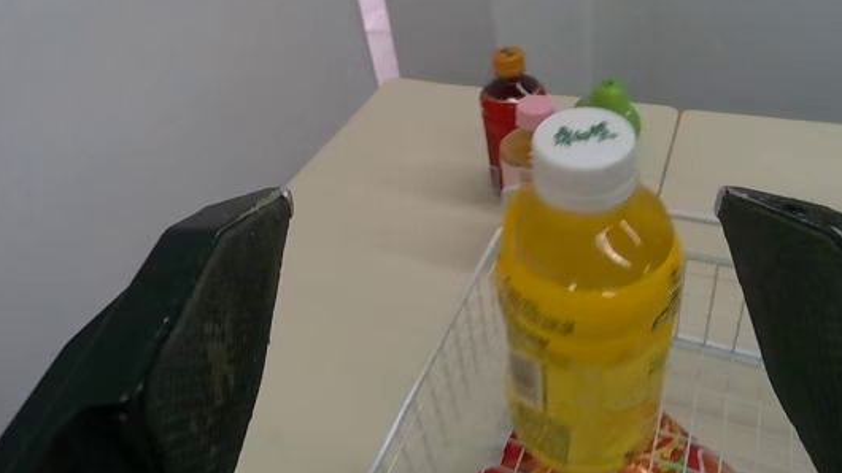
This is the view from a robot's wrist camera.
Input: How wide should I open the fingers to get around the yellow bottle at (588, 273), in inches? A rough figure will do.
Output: Around 2 in
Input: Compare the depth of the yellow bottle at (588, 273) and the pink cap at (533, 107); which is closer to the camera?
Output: The yellow bottle
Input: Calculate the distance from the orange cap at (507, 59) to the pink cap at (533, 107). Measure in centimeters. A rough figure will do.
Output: Around 8 cm
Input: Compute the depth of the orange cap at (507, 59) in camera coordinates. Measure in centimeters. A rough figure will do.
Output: Around 54 cm
